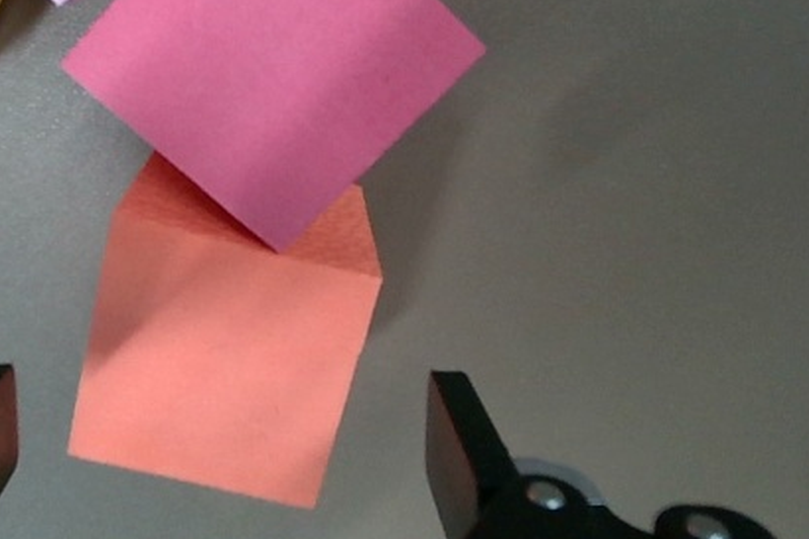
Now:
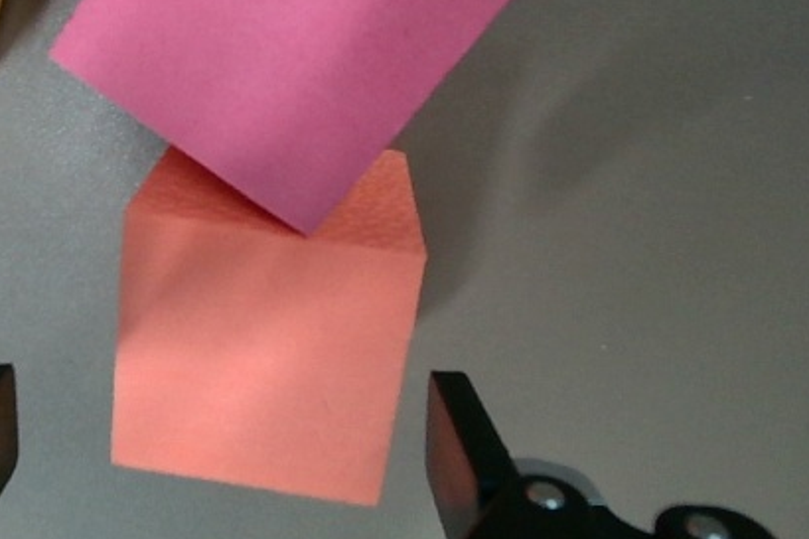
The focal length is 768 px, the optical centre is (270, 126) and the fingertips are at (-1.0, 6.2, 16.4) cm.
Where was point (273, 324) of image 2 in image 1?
[238, 332]
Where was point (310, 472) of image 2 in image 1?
[255, 474]
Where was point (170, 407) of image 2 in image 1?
[131, 407]
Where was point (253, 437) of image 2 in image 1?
[206, 437]
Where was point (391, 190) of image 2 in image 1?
[350, 219]
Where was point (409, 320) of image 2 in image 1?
[361, 335]
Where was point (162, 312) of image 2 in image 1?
[135, 317]
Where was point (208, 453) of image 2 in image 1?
[162, 451]
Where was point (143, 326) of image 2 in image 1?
[114, 330]
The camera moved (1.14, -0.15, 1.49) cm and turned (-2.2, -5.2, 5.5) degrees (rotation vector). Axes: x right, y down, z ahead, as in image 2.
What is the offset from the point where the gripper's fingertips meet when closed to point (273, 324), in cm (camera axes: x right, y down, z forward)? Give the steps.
Same point in image 1: (238, 332)
Lens distortion: small
Without the rotation = (238, 332) rotated by (2.2, 5.2, -5.5) degrees = (326, 300)
Disparity in x = 326 − 273 = 53 px
Pixels from centre = 326 − 270 = 56 px
Depth = (focal length × move right − pixels from centre × move ahead) ÷ disparity = (768 × 1.14 − 56 × 1.49) ÷ 53 = (875.52 − 83.44) ÷ 53 = 792.08 ÷ 53 = 14.9 cm
Right of the camera = (x − centre x) × depth ÷ focal length = (273 − 270) × 14.9 ÷ 768 = 0.1 cm
Down from the camera = (y − centre y) × depth ÷ focal length = (324 − 126) × 14.9 ÷ 768 = 3.8 cm
Offset = (right, down, depth) − fingertips = (0.1, 3.8, 14.9) − (-1.0, 6.2, 16.4) = (1.1, -2.4, -1.5) cm
If I closed now, would that point be between the fingertips? no
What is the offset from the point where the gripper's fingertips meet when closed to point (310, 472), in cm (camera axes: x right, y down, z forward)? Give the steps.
Same point in image 1: (255, 474)
Lens distortion: small
Without the rotation = (255, 474) rotated by (2.2, 5.2, -5.5) degrees = (356, 437)
Disparity in x = 356 − 310 = 46 px
Pixels from centre = 356 − 270 = 86 px
Depth = (focal length × move right − pixels from centre × move ahead) ÷ disparity = (768 × 1.14 − 86 × 1.49) ÷ 46 = (875.52 − 128.14) ÷ 46 = 747.38 ÷ 46 = 16.2 cm
Right of the camera = (x − centre x) × depth ÷ focal length = (310 − 270) × 16.2 ÷ 768 = 0.8 cm
Down from the camera = (y − centre y) × depth ÷ focal length = (472 − 126) × 16.2 ÷ 768 = 7.3 cm
Offset = (right, down, depth) − fingertips = (0.8, 7.3, 16.2) − (-1.0, 6.2, 16.4) = (1.8, 1.1, -0.2) cm
If I closed now, would that point be between the fingertips? maybe
